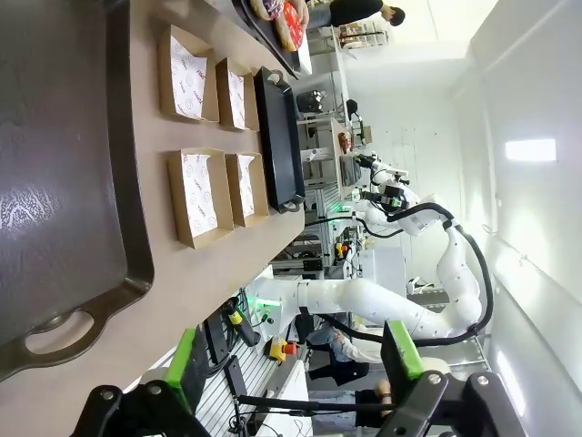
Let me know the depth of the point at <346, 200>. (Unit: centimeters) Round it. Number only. 306
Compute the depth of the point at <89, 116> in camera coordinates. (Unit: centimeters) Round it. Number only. 30
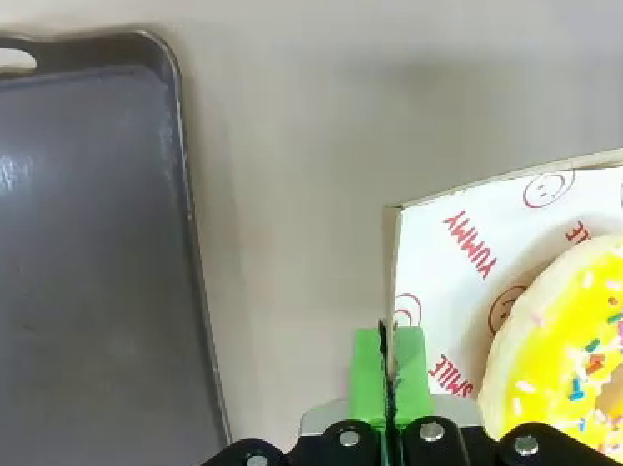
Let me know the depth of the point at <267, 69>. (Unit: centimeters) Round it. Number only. 34
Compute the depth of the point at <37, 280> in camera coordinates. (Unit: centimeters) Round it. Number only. 39
